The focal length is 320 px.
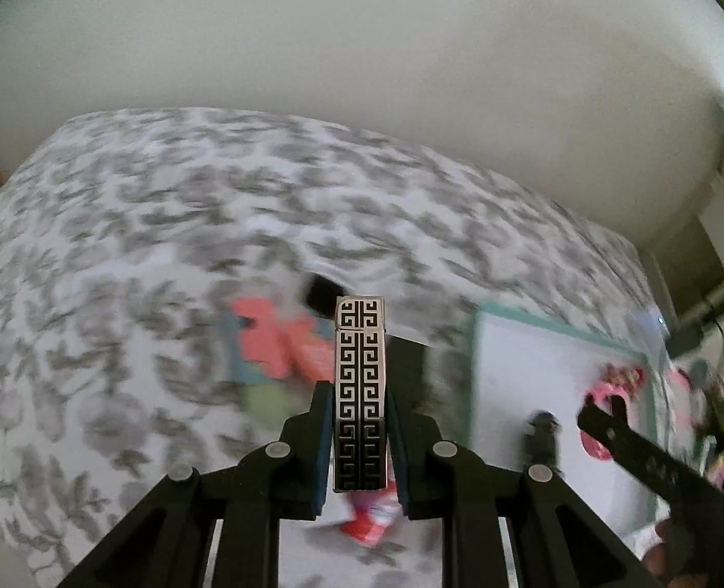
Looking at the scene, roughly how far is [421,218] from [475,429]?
0.236m

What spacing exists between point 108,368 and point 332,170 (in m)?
0.334

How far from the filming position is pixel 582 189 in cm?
47.4

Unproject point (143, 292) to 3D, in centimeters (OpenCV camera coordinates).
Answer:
(-20.5, -0.4, 24.8)

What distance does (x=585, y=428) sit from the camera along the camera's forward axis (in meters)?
0.153

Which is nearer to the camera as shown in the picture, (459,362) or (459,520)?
(459,520)

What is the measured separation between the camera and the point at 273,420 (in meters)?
0.209

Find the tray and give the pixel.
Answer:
(481, 362)

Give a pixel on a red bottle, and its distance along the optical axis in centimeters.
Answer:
(371, 522), 17.6 centimeters

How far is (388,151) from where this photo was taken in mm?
424

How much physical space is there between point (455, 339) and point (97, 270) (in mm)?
369

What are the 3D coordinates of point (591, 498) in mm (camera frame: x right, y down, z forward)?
(243, 209, 213)

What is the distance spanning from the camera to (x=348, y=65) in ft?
1.296

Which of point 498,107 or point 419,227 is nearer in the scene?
point 419,227

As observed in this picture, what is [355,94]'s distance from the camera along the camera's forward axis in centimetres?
43.2

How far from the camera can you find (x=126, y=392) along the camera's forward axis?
20.0 centimetres

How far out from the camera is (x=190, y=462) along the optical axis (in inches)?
7.37

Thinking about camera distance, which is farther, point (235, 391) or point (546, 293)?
point (546, 293)

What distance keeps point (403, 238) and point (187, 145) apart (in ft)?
1.095
